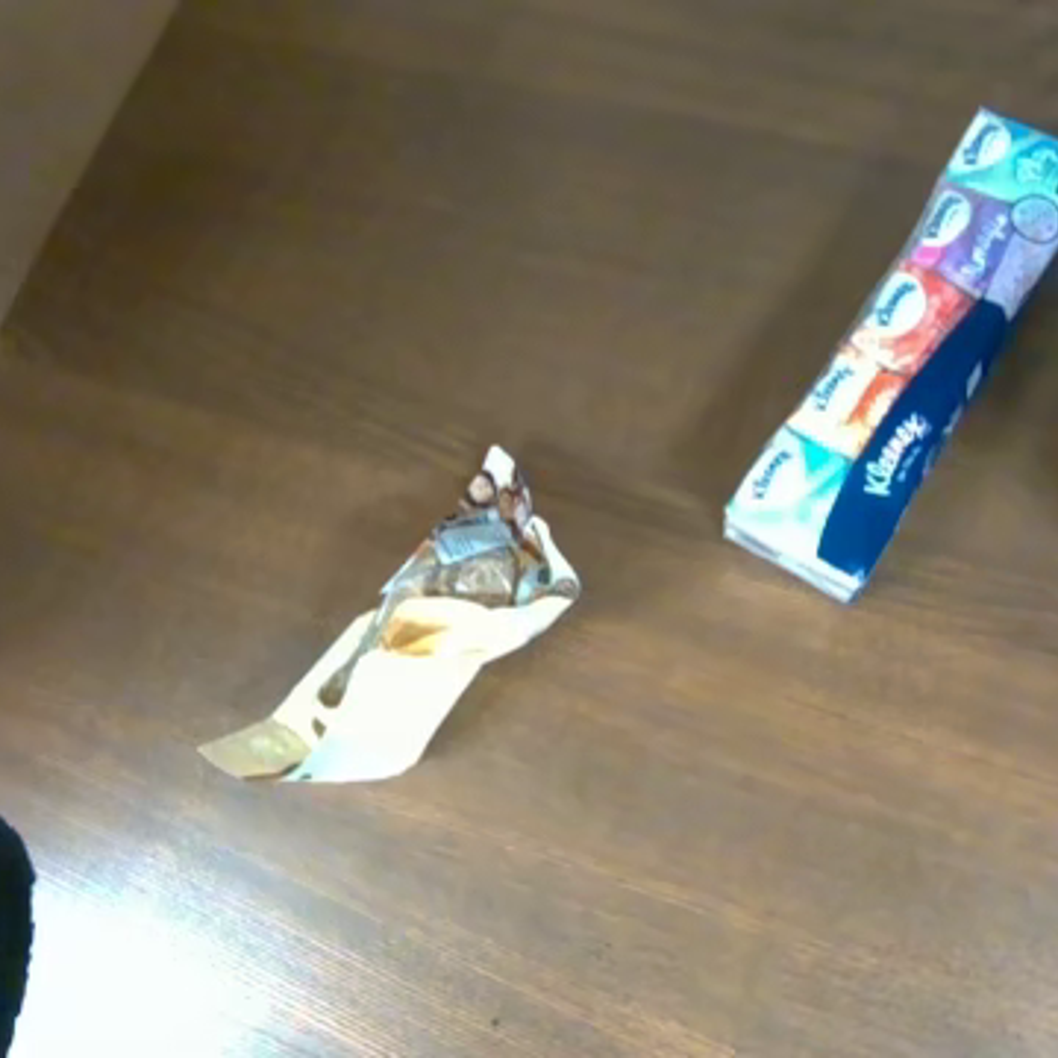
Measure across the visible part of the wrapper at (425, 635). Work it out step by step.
Real size ≈ 17.1 cm
Edges: (284, 781), (540, 517)
Apparent size = √((540 − 284)² + (781 − 517)²) = 368 px
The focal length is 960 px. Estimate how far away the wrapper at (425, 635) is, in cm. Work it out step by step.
Depth = focal length × real size / apparent size = 960 × 17.1 / 368 = 44.6 cm
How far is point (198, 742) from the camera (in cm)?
51.5
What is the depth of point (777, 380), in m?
0.538
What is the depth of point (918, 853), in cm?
45.2
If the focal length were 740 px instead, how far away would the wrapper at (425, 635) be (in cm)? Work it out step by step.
Depth = focal length × real size / apparent size = 740 × 17.1 / 368 = 34.4 cm
